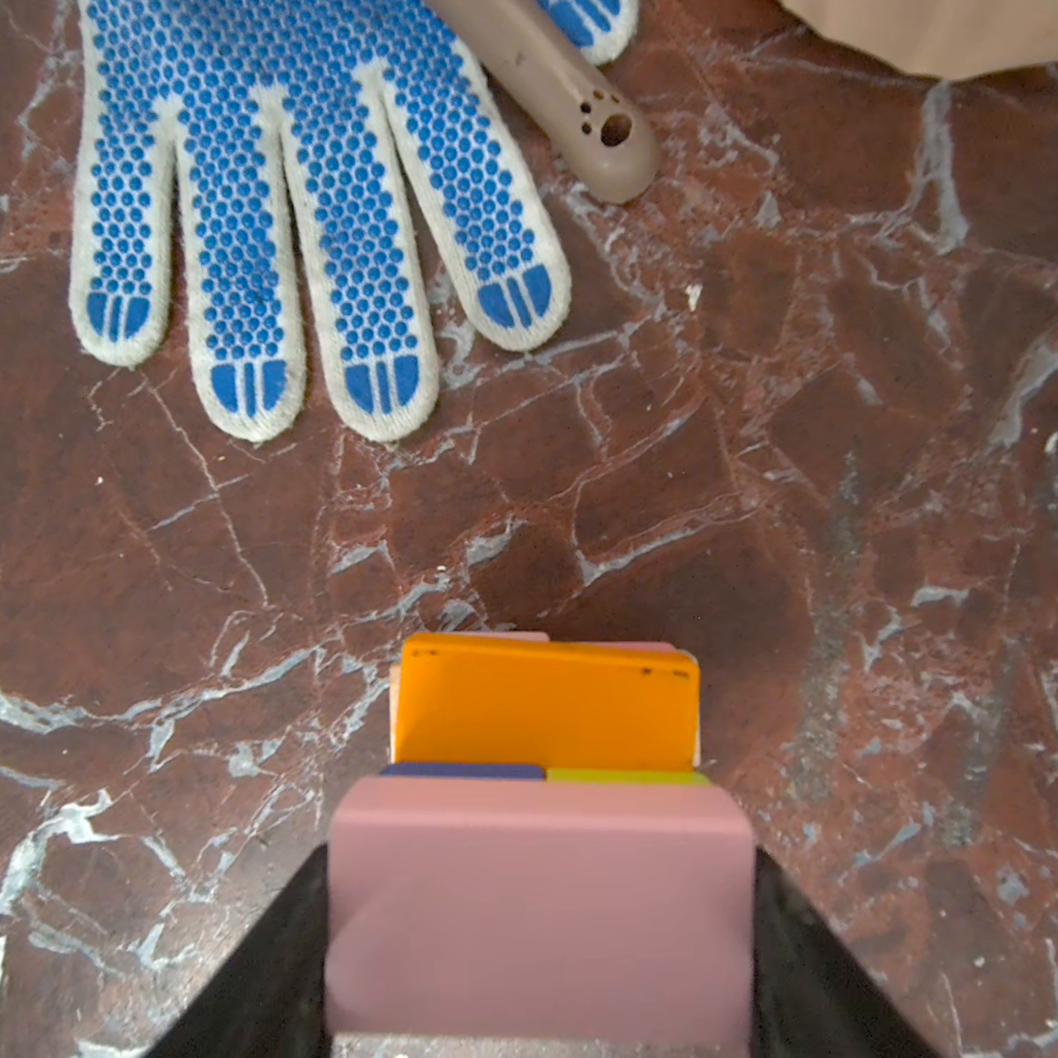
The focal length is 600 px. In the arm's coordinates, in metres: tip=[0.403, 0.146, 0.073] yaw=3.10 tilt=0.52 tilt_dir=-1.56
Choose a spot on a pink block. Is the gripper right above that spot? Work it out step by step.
Pink block: at (538, 909)
Going straight down, the gripper lands at: (524, 875)
Error right in the picture ≈ 0.003 m
Error up in the picture ≈ 0.001 m
Picture right, in the arm's axes = (cos(yaw), sin(yaw)) = (cos(3.10), sin(3.10)) = (-0.999, 0.042)
Picture up, in the arm's axes = (-sin(yaw), cos(yaw)) = (-0.042, -0.999)
Move = error right · picture right + error up · picture up = 0.003 · (-0.999, 0.042) + 0.001 · (-0.042, -0.999) = (-0.003, -0.001) m
Goal = tip + move = (0.403, 0.146) + (-0.003, -0.001) = (0.400, 0.145) m
Distance to move = √((-0.003)² + (-0.001)²) = 0.003 m
Lined up (within 0.02 m)? 0.003 < 0.02, so yes
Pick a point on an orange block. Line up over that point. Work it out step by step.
Orange block: at (496, 699)
Going straight down, the gripper lands at: (524, 875)
Error right in the picture ≈ -0.006 m
Error up in the picture ≈ 0.022 m
Picture right, in the arm's axes = (cos(yaw), sin(yaw)) = (cos(3.10), sin(3.10)) = (-0.999, 0.042)
Picture up, in the arm's axes = (-sin(yaw), cos(yaw)) = (-0.042, -0.999)
Move = error right · picture right + error up · picture up = -0.006 · (-0.999, 0.042) + 0.022 · (-0.042, -0.999) = (0.005, -0.022) m
Goal = tip + move = (0.403, 0.146) + (0.005, -0.022) = (0.408, 0.124) m
Distance to move = √(0.005² + (-0.022)²) = 0.023 m
Already lined up (within 0.02 m)? 0.023 ≥ 0.02, so no
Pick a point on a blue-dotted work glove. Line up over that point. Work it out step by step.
Blue-dotted work glove: at (285, 97)
Going straight down, the gripper lands at: (524, 875)
Error right in the picture ≈ -0.064 m
Error up in the picture ≈ 0.161 m
Picture right, in the arm's axes = (cos(yaw), sin(yaw)) = (cos(3.10), sin(3.10)) = (-0.999, 0.042)
Picture up, in the arm's axes = (-sin(yaw), cos(yaw)) = (-0.042, -0.999)
Move = error right · picture right + error up · picture up = -0.064 · (-0.999, 0.042) + 0.161 · (-0.042, -0.999) = (0.057, -0.164) m
Goal = tip + move = (0.403, 0.146) + (0.057, -0.164) = (0.460, -0.018) m
Distance to move = √(0.057² + (-0.164)²) = 0.174 m
Already lined up (within 0.02 m)? 0.174 ≥ 0.02, so no
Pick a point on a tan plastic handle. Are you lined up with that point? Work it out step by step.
Tan plastic handle: at (596, 126)
Going straight down, the gripper lands at: (524, 875)
Error right in the picture ≈ 0.018 m
Error up in the picture ≈ 0.149 m
Picture right, in the arm's axes = (cos(yaw), sin(yaw)) = (cos(3.10), sin(3.10)) = (-0.999, 0.042)
Picture up, in the arm's axes = (-sin(yaw), cos(yaw)) = (-0.042, -0.999)
Move = error right · picture right + error up · picture up = 0.018 · (-0.999, 0.042) + 0.149 · (-0.042, -0.999) = (-0.024, -0.148) m
Goal = tip + move = (0.403, 0.146) + (-0.024, -0.148) = (0.379, -0.002) m
Distance to move = √((-0.024)² + (-0.148)²) = 0.150 m
Lined up (within 0.02 m)? 0.150 ≥ 0.02, so no
